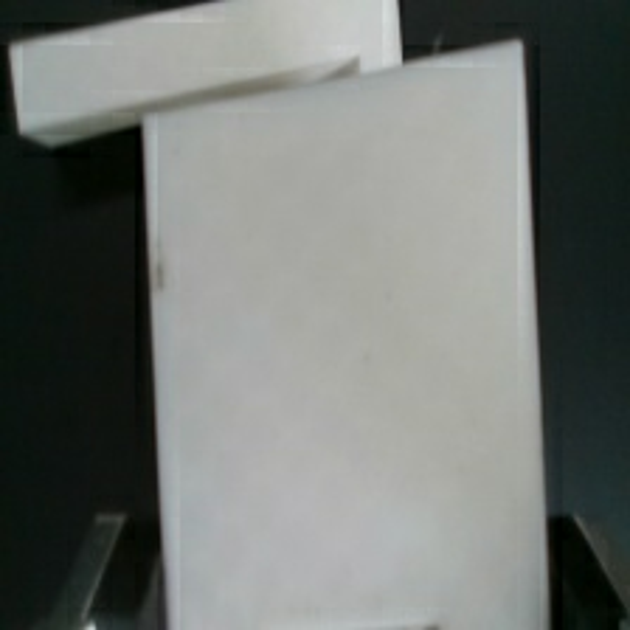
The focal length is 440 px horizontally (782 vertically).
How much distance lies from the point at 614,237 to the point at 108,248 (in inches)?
11.01

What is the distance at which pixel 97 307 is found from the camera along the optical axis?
226 mm

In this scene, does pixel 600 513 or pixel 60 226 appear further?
pixel 600 513

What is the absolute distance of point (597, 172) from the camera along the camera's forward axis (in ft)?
0.838

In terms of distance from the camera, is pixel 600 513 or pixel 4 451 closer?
pixel 4 451

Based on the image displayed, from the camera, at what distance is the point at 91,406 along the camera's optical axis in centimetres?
22.8

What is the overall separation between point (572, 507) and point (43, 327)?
0.297 metres

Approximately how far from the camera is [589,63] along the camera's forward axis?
0.823 feet

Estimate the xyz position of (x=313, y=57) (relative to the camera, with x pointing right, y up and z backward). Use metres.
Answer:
(-0.003, 0.064, -0.201)

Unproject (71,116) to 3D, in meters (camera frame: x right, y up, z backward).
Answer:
(-0.107, 0.047, -0.192)

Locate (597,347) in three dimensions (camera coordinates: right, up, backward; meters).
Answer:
(0.163, -0.012, -0.262)

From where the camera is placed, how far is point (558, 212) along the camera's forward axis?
0.254 metres

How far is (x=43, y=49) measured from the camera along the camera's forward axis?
188 millimetres

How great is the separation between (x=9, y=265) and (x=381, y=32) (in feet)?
0.627

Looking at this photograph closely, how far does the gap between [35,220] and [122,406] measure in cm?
6.6

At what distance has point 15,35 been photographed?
0.702 feet

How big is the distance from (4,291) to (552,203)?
11.48 inches

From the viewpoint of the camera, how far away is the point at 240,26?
7.77 inches

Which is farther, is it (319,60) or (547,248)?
(547,248)

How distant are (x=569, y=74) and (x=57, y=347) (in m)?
0.286

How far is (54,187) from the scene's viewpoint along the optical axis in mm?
220
